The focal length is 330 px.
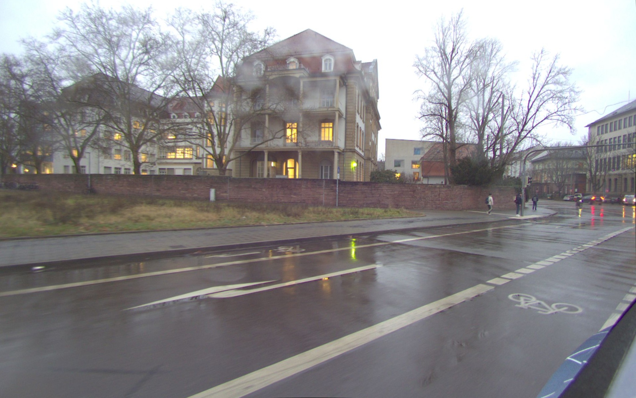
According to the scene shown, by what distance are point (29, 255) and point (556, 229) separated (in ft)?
64.2

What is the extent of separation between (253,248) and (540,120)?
108 feet

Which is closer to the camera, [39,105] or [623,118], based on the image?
[39,105]

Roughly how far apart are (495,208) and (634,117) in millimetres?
65681

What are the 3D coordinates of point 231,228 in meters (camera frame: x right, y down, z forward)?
(-2.94, 1.14, 11.77)

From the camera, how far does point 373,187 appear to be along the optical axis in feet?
94.1

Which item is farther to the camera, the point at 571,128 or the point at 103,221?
the point at 571,128

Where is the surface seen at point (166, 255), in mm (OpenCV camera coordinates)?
(-3540, 1381, 7886)

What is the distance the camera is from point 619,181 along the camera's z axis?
74.8 meters

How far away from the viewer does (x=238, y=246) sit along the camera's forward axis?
30.1ft

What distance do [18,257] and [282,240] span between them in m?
6.13

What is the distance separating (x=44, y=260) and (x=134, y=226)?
399 centimetres

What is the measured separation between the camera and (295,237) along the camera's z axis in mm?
10513

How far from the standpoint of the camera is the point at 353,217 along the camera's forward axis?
1665 centimetres

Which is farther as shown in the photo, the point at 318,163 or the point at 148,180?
the point at 318,163

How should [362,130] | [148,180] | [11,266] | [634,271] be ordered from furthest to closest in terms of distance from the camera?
[362,130]
[148,180]
[634,271]
[11,266]

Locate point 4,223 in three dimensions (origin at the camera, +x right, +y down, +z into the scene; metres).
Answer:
(-9.01, 0.79, 9.58)

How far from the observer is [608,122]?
78.9m

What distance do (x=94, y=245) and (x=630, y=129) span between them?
98.4 m

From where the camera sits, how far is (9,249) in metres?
7.30

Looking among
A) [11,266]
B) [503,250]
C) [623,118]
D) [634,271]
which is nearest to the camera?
[11,266]

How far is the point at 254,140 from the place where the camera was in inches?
1628

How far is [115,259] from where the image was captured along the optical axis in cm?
725
